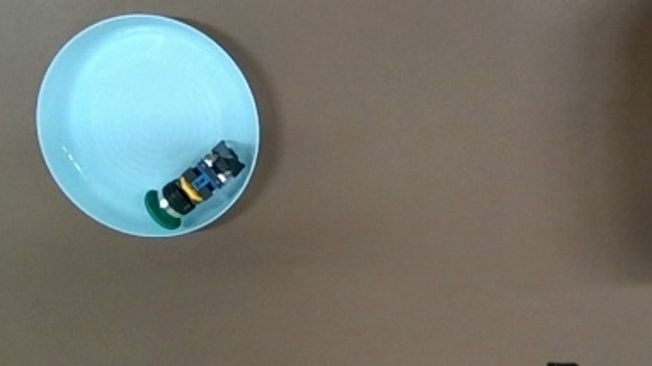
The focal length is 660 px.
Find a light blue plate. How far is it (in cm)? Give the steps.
Pixel: (140, 94)
Edges: (38, 125), (257, 125)
Span in the image = 257 − 38 = 219 px
True span ≈ 18.4 cm
Depth = focal length × true span ÷ span in the image = 660 × 18.4 ÷ 219 = 55.5 cm
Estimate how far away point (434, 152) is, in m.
0.547
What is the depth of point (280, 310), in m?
0.578
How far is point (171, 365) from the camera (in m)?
0.592
